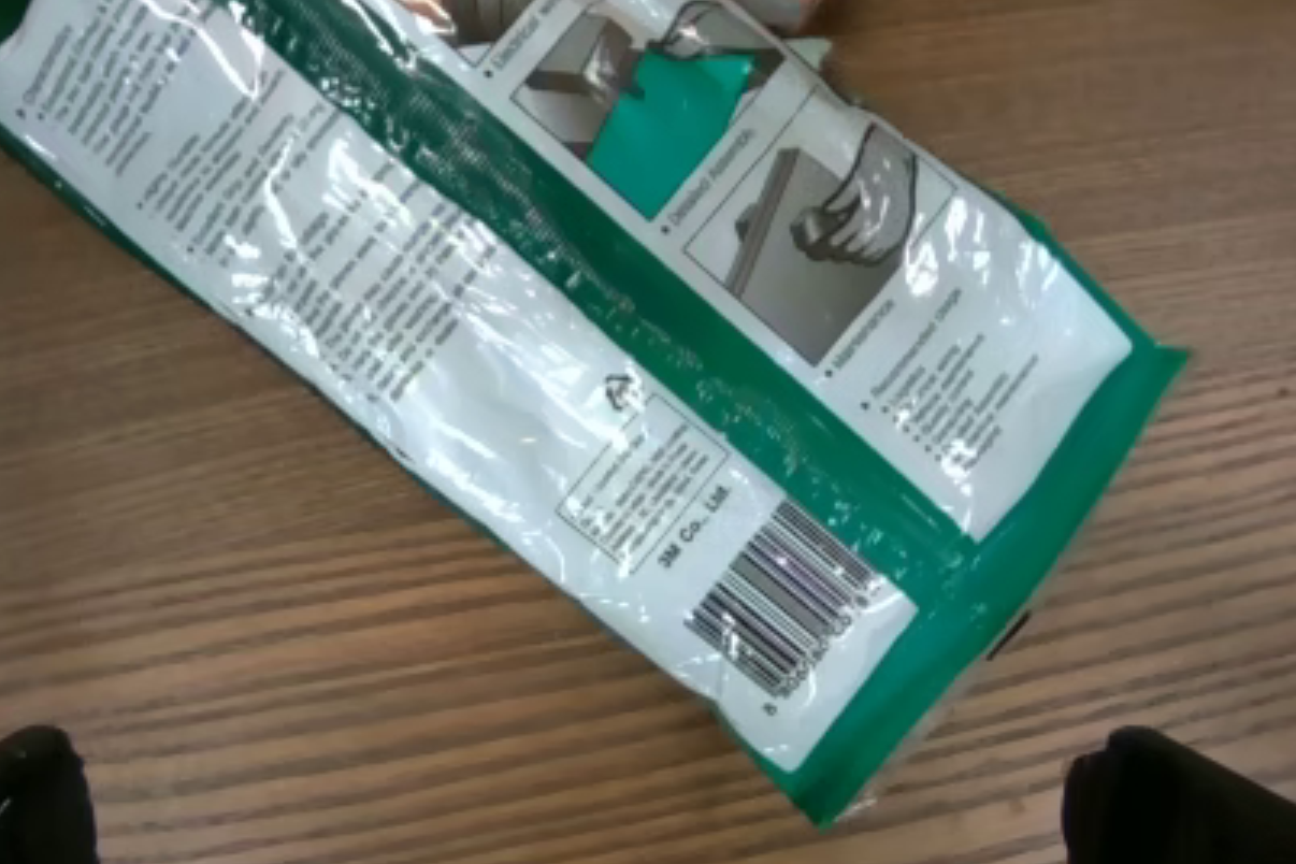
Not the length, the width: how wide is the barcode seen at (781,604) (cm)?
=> 3.5
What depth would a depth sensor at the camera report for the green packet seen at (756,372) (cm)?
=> 22.4
